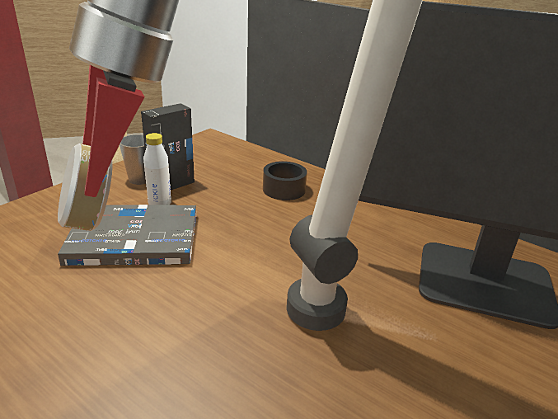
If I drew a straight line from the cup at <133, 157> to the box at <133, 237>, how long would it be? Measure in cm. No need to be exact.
distance from the cup at <133, 157> to the box at <133, 237> is roughly 24 cm
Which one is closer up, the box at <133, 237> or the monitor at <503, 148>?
In the comparison between the box at <133, 237> and the monitor at <503, 148>, the closer to the camera is the monitor.
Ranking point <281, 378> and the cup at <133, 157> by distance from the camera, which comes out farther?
Of the pair point <281, 378> and the cup at <133, 157>, the one farther out is the cup at <133, 157>.
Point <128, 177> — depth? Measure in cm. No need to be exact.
Point <128, 177> appears at a camera distance of 106 cm.
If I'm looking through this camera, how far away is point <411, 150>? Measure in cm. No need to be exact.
The distance from the camera to point <411, 150> is 74 cm.
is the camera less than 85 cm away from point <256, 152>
No
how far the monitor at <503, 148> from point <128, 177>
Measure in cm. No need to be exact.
The segment joining the monitor at <503, 148> and point <128, 177> has a length of 76 cm.
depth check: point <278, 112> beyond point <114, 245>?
Yes
